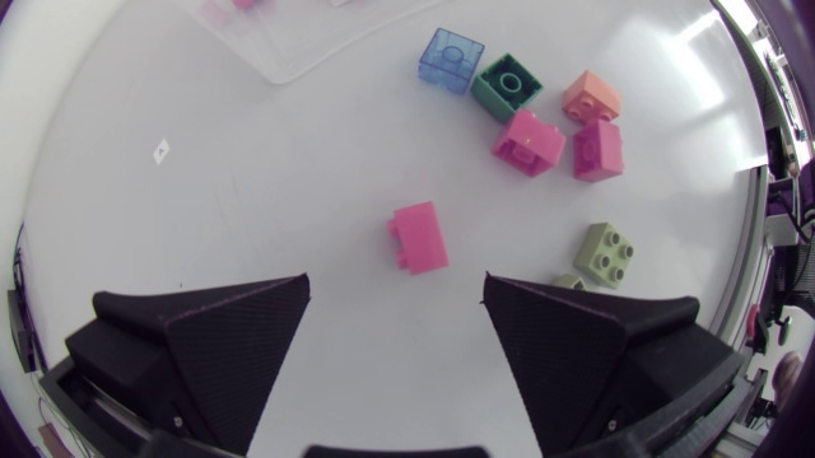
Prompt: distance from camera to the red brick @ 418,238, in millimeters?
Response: 132 mm from the camera.

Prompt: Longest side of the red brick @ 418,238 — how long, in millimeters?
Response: 31 mm.

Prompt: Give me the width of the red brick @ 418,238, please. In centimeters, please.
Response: 2.0 cm, roughly.

